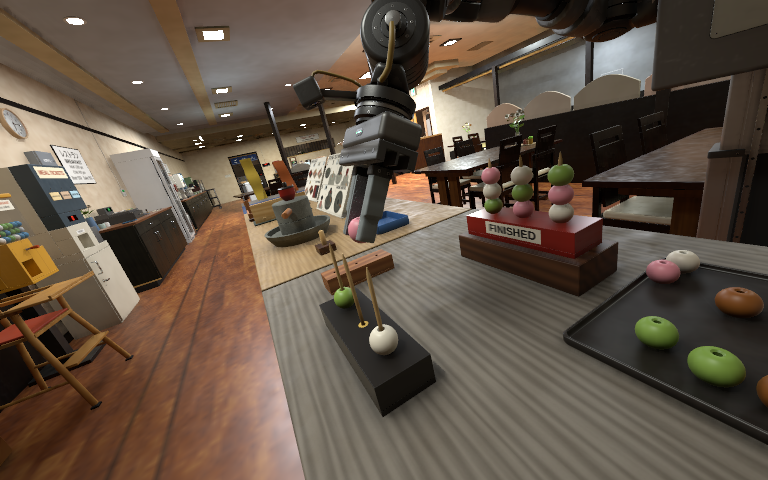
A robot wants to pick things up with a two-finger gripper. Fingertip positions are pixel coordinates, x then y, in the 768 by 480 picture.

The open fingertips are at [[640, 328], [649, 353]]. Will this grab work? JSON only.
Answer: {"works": true}

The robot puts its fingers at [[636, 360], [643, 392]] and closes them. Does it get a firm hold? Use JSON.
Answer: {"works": false, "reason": "misses"}

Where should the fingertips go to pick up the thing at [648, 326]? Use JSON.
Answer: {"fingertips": [[621, 332], [694, 350]]}

